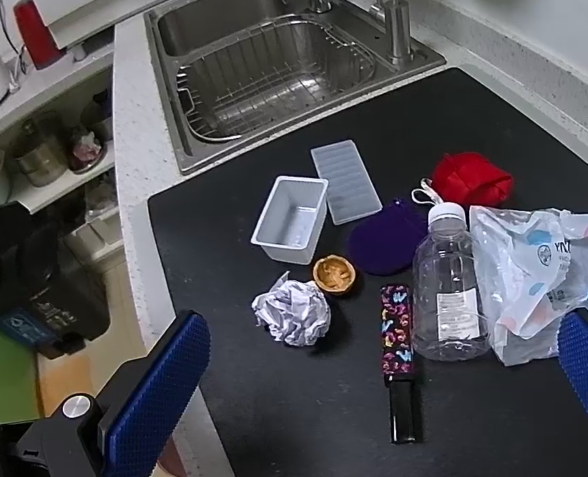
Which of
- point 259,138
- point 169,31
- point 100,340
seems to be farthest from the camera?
point 100,340

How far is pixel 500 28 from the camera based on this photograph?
46.5 centimetres

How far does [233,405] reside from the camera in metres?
0.323

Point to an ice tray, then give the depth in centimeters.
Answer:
(345,182), 42.6 centimeters

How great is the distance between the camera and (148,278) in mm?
424

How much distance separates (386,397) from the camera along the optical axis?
29.8 cm

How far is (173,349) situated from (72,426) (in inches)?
1.37

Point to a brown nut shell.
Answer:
(335, 274)

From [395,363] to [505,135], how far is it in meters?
0.301

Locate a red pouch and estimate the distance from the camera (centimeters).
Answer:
(474, 179), 34.1 centimeters

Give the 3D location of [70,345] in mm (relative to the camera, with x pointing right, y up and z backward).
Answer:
(-865, -411, -1397)

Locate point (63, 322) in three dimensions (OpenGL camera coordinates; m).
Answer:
(-0.825, -0.303, -1.300)

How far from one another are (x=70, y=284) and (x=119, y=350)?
0.289 metres

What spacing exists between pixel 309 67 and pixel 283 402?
2.164 feet

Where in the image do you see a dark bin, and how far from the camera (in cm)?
(40, 283), 115.2 cm

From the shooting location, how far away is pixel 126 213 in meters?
0.494

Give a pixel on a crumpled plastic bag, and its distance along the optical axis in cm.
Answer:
[552, 276], 25.3 cm

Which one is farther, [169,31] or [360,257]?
[169,31]

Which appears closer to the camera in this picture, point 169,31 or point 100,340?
point 169,31

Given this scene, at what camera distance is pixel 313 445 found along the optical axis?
0.289m

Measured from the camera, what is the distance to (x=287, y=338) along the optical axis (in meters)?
0.322

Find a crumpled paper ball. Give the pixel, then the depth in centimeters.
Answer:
[293, 308], 30.7 centimeters

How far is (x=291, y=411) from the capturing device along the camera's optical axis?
1.015ft
